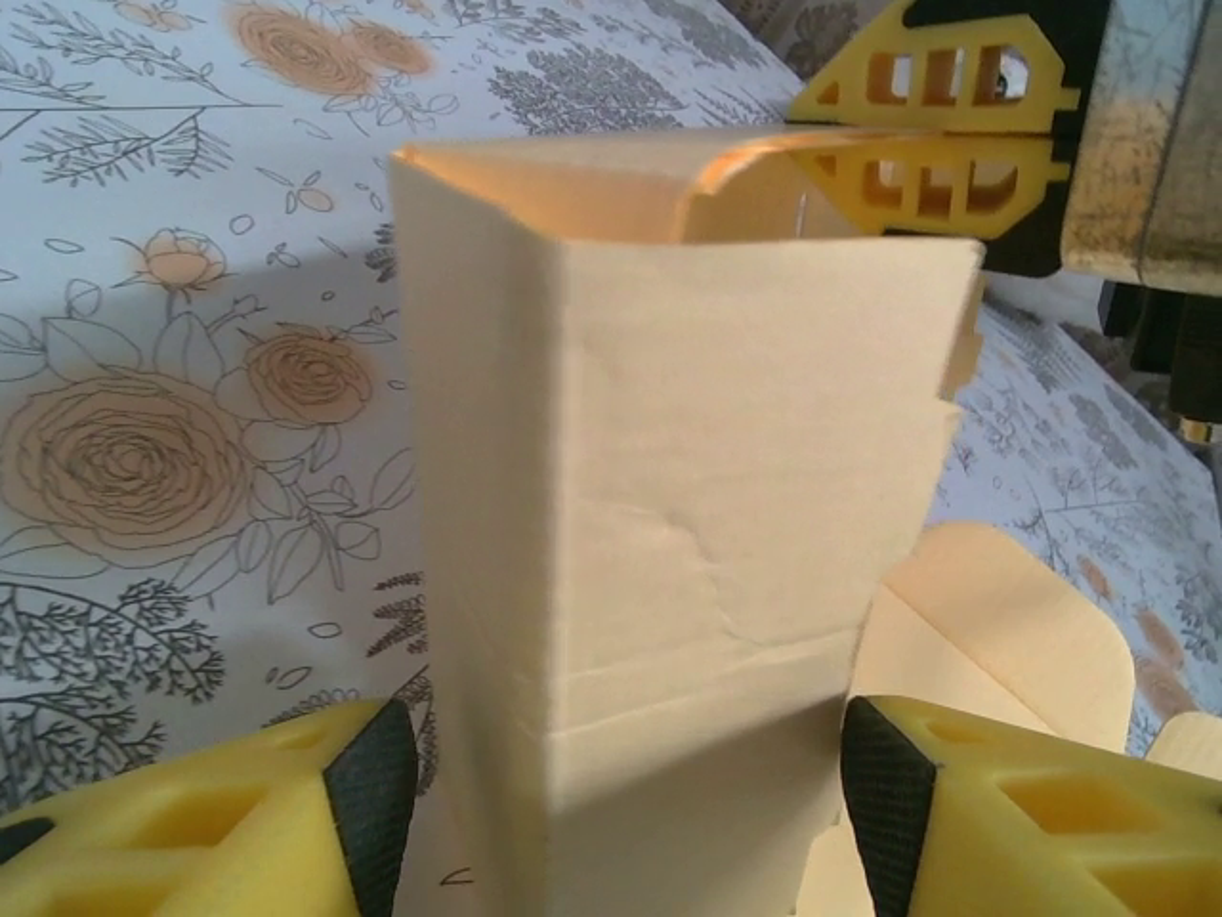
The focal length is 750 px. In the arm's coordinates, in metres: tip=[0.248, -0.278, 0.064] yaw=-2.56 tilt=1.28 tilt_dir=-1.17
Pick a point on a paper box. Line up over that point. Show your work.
Paper box: pixel (684, 421)
Spot straight below the gripper: (631, 731)
Gap right in the image ~ -0.020 m (measured in the arm's xy plane; from this camera angle, the point appears right of the landing spot)
Gap up in the image ~ 0.006 m
Image right, in the arm's axes = (cos(yaw), sin(yaw)) = (cos(-2.56), sin(-2.56)) = (-0.836, -0.549)
Image up, in the arm's axes = (-sin(yaw), cos(yaw)) = (0.549, -0.836)
Move = gap right * image right + gap up * image up = -0.020 * (-0.836, -0.549) + 0.006 * (0.549, -0.836) = (0.020, 0.006) m
New position = tip + move = (0.248, -0.278) + (0.020, 0.006) = (0.268, -0.272) m
Length of the move = sqrt(0.020**2 + 0.006**2) = 0.021 m
Lined up before the move (within 0.02 m)? 0.021 >= 0.02, so no
